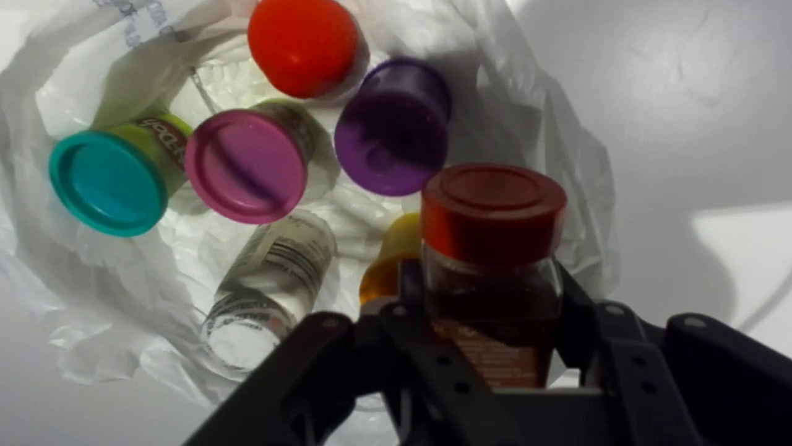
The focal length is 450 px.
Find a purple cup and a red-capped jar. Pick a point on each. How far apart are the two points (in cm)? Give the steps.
Purple cup: pixel (393, 139), depth ≈ 17.5 cm
Red-capped jar: pixel (492, 229), depth ≈ 12.4 cm
Gap across the image ≈ 4.4 cm
Depth gap = 17.5 - 12.4 = 5.1 cm
Total distance = sqrt(gap across the image^2 + depth gap^2) = sqrt(4.4^2 + 5.1^2) = 6.7 cm
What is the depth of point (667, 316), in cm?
28.1
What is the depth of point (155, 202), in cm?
20.6
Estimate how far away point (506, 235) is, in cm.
12.4
